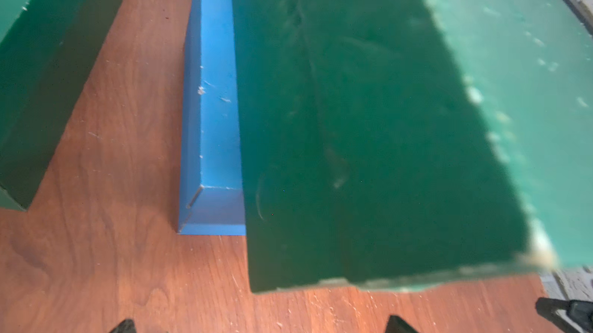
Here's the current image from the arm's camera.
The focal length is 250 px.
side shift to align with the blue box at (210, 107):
1.4 inches left.
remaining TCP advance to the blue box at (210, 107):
4.3 inches.
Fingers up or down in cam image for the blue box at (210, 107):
Up.
